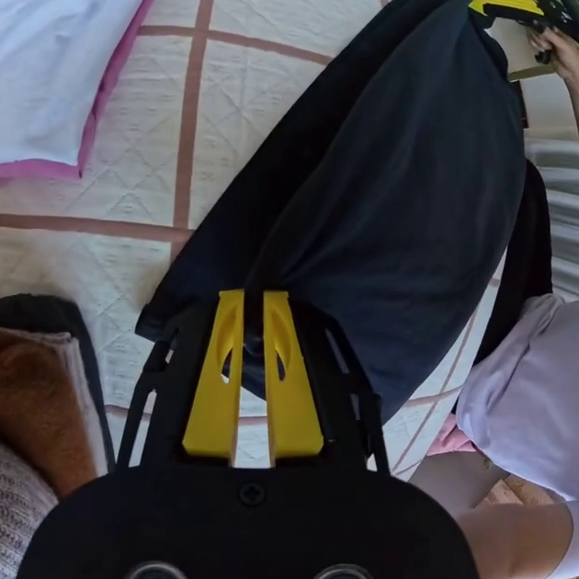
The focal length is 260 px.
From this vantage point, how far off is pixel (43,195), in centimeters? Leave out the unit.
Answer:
18
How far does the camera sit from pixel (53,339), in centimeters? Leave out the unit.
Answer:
17
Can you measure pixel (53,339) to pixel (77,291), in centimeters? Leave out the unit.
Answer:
7
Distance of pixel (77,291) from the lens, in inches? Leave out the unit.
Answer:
8
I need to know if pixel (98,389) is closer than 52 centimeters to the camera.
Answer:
yes
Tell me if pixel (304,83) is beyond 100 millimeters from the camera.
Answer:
yes
